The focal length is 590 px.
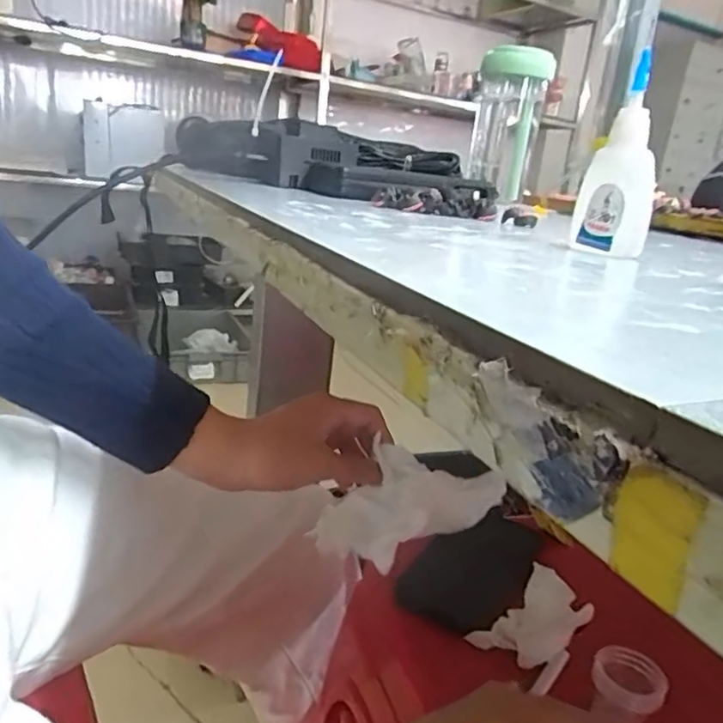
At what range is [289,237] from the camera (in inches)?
9.59

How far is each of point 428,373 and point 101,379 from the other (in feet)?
0.85

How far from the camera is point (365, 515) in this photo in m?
0.40

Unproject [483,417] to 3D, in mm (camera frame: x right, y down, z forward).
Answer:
(24, 11, 117)

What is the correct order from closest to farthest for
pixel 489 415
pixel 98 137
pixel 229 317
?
pixel 489 415 → pixel 98 137 → pixel 229 317

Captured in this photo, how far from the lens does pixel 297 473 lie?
15.21 inches

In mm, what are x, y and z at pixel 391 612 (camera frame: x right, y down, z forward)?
(23, 191, 451)

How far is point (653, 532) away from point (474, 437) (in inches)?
1.77

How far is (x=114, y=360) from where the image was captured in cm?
33.8

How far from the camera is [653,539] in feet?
0.27

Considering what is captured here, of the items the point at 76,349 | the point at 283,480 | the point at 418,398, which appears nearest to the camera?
the point at 418,398

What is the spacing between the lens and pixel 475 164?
69.7 cm

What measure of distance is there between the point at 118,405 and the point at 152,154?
2.22 meters

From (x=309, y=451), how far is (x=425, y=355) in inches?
10.58

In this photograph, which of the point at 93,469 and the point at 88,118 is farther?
the point at 88,118

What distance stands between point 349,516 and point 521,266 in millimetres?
200

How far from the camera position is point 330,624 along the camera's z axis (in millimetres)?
621

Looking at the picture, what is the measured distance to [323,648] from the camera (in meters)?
0.62

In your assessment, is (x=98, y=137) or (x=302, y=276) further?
(x=98, y=137)

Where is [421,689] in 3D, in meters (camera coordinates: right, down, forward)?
(0.039, 0.212, 0.384)

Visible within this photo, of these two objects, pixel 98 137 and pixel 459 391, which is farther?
pixel 98 137

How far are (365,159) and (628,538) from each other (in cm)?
53.1

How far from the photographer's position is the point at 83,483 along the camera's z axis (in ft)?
1.24
